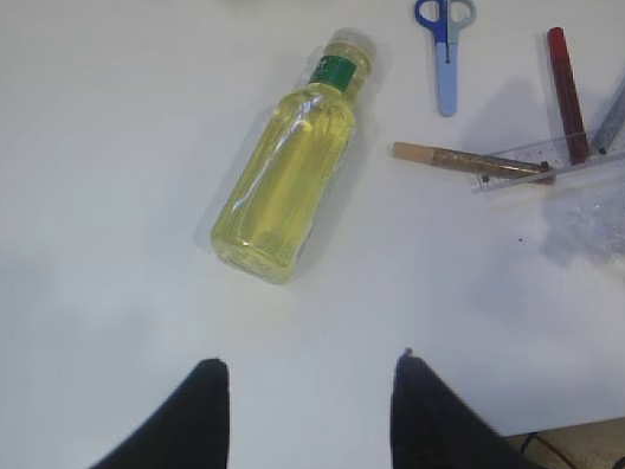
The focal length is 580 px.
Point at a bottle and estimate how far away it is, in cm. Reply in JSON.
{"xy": [259, 233], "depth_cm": 38.4}
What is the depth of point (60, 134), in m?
0.468
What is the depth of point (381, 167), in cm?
46.9
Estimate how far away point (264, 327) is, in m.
0.422
